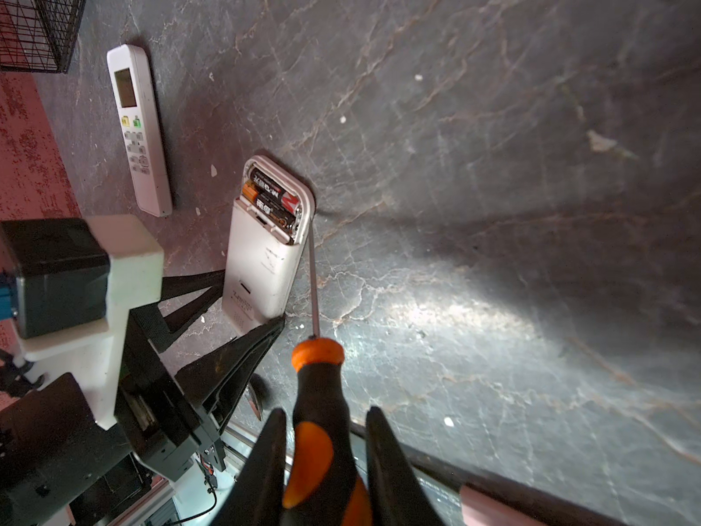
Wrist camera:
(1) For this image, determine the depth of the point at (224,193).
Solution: 21.5 centimeters
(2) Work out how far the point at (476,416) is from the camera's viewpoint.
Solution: 14.4 centimeters
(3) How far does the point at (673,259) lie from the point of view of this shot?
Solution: 9.3 centimeters
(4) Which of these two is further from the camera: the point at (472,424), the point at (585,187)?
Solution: The point at (472,424)
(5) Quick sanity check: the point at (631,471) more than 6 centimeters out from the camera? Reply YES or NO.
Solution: YES
